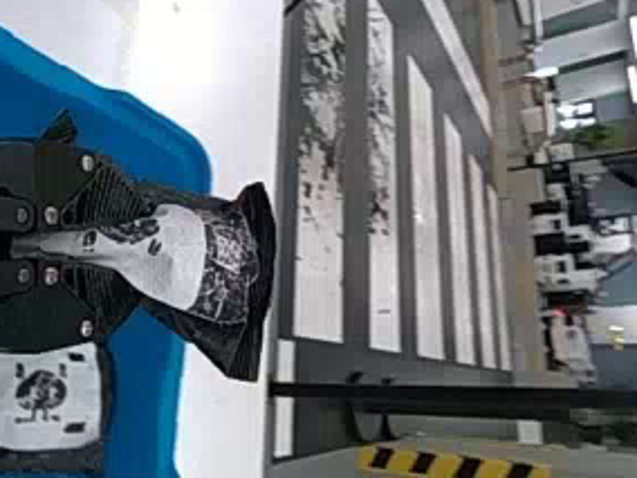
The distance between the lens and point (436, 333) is 3.39 m.
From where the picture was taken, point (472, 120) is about 5.37 m away.
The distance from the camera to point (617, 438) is 5.84 m.
